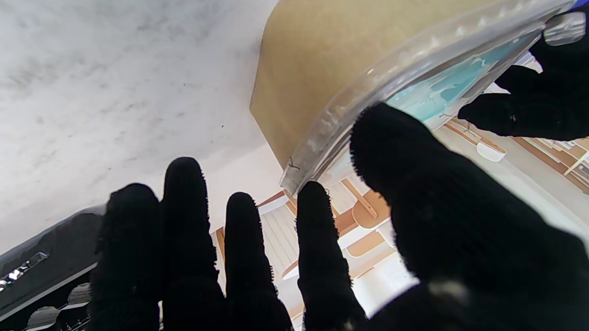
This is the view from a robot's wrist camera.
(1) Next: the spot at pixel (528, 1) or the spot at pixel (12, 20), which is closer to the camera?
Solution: The spot at pixel (12, 20)
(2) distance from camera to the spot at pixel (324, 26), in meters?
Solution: 0.106 meters
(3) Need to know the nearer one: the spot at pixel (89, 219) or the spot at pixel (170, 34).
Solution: The spot at pixel (170, 34)
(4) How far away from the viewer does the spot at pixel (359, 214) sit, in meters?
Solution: 0.485 meters
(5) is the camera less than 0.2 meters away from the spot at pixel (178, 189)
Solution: Yes
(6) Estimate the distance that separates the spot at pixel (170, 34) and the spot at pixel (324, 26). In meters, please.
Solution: 0.057 meters
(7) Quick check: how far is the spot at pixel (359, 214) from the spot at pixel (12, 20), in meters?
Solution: 0.474 meters
